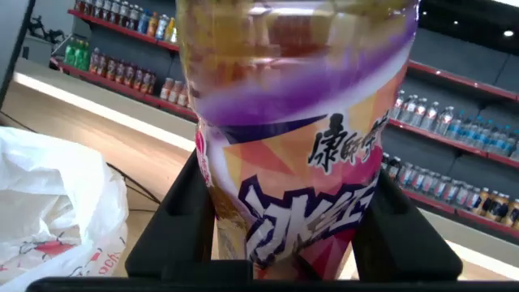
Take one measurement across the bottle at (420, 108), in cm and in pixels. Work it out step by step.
Actual span ~ 18.2 cm
Edge pixels: (414, 126), (424, 98)
Span in the image = sqrt((424 - 414)**2 + (126 - 98)**2) = 30 px
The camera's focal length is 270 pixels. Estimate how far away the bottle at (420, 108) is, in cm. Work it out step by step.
Depth = focal length * actual span / span in the image = 270 * 18.2 / 30 = 163.8 cm
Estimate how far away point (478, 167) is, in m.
1.73
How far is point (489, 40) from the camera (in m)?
1.60
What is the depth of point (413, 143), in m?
1.77
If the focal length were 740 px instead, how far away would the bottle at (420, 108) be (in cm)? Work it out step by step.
Depth = focal length * actual span / span in the image = 740 * 18.2 / 30 = 448.9 cm
